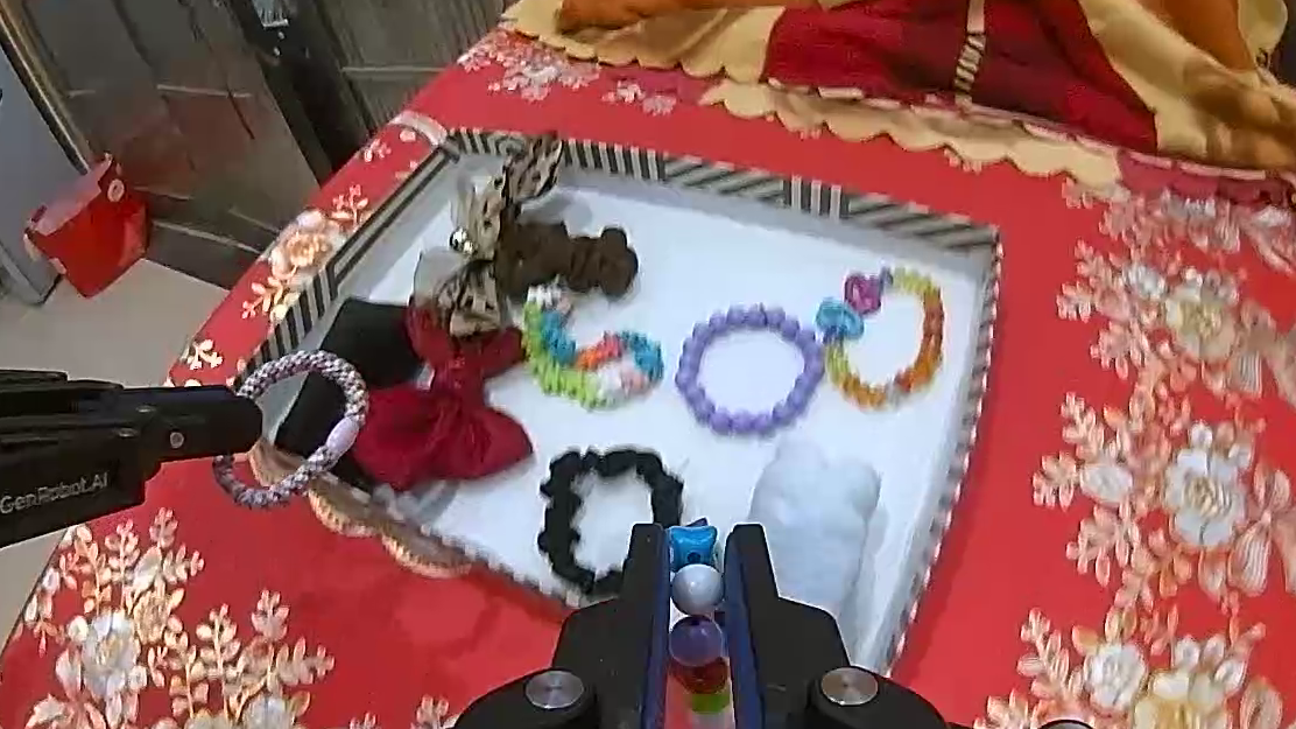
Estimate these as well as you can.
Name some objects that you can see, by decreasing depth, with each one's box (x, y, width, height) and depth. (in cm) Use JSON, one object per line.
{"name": "red bucket", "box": [26, 156, 123, 141], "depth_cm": 174.2}
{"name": "white tray", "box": [254, 132, 745, 539], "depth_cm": 37.8}
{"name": "brown scrunchie", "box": [493, 220, 146, 81], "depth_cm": 36.4}
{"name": "purple beaded bracelet", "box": [676, 304, 148, 131], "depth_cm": 30.3}
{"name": "black scrunchie", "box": [537, 448, 146, 148], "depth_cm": 27.6}
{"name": "light blue fluffy object", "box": [747, 436, 133, 213], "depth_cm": 23.9}

